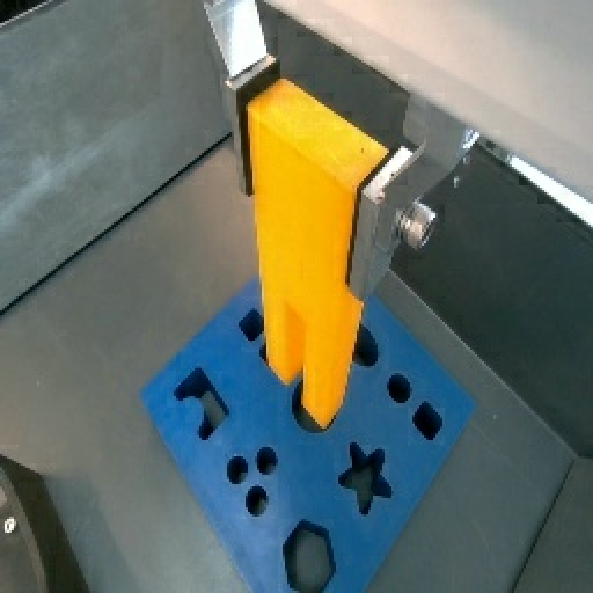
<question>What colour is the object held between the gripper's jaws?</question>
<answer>Yellow-orange</answer>
<question>I want to know how far the blue board at pixel (214,390) is from pixel (341,290). In centimetres, please. Roughly is fine. Say it as you would aloud.</question>
<answer>Twenty-four centimetres</answer>
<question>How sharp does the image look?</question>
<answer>The image is somewhat soft and low in resolution, but the main shapes are clear.</answer>
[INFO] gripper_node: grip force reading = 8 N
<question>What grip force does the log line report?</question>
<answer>The log line reports a grip force of 8 N.</answer>
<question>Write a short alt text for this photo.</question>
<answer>A gripper holds a two-pronged block upright above a flat board with cut-out shapes.</answer>
